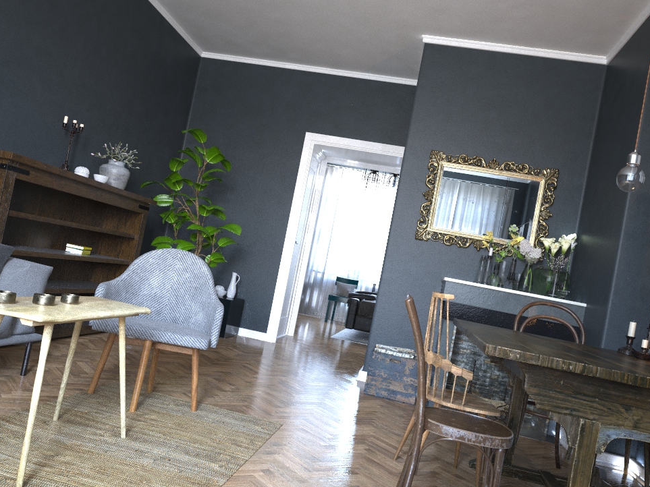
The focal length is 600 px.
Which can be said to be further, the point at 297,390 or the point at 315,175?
the point at 315,175

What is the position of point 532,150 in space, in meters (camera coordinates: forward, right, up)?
(4.99, 1.72, 0.77)

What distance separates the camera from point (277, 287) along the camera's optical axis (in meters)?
6.35

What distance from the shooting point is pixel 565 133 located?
4956mm

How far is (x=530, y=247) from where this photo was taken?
455 cm

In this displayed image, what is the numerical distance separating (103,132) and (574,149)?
12.9 feet

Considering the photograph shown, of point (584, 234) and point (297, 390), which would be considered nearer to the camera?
point (297, 390)

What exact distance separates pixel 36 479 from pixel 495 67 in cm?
455

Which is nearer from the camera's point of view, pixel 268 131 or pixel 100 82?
pixel 100 82

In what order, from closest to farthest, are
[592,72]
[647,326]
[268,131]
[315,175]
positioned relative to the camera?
[647,326] < [592,72] < [268,131] < [315,175]

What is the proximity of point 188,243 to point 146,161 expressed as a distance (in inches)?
45.8

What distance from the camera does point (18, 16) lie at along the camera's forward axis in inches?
152

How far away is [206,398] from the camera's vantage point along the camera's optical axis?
342cm

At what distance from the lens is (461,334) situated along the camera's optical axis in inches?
194

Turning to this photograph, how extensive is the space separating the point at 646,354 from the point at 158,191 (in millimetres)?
4885

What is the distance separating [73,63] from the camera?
4.51m

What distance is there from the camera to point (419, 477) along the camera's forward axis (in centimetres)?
274

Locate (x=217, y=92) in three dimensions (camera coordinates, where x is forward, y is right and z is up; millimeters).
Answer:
(6658, -1203, 1687)

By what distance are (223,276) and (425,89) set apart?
2.91 m

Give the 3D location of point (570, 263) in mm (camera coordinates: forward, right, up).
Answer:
(4873, 1989, -161)

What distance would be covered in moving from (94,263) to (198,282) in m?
2.35

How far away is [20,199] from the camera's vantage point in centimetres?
413

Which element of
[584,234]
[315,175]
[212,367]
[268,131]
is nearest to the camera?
[212,367]
